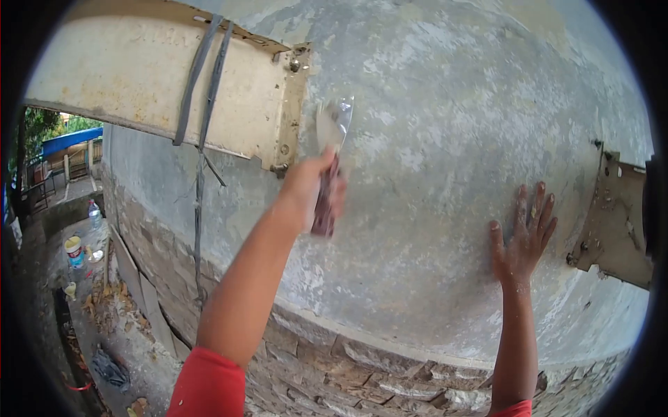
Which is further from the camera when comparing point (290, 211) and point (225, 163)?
point (225, 163)

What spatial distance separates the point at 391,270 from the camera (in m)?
0.34

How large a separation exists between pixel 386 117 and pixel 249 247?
25.4 cm

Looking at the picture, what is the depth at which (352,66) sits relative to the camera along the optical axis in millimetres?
279

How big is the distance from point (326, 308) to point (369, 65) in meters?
0.46

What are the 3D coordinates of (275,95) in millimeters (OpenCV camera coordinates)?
(-99, -193, 315)

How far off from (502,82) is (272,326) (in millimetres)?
687

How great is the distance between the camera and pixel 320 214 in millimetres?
268

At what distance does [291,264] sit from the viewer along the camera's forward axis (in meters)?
0.42

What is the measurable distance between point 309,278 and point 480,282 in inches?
12.60

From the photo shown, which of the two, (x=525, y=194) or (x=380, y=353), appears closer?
(x=525, y=194)

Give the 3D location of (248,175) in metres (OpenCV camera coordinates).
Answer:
(-0.173, -0.069, 0.405)

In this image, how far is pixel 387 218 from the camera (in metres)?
0.32

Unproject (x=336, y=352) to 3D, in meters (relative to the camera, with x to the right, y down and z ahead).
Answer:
(0.005, 0.322, 0.405)

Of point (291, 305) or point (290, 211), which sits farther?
point (291, 305)

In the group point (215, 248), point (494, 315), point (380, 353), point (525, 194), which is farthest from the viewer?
point (215, 248)

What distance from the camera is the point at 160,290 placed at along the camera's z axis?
2.794ft

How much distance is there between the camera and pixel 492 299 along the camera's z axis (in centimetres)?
28.0

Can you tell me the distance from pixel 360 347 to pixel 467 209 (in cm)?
33.8

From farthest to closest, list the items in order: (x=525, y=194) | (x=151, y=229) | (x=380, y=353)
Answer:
(x=151, y=229)
(x=380, y=353)
(x=525, y=194)

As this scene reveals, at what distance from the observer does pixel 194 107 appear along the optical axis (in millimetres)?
192

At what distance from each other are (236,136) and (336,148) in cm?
14.6

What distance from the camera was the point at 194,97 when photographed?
18.8 centimetres
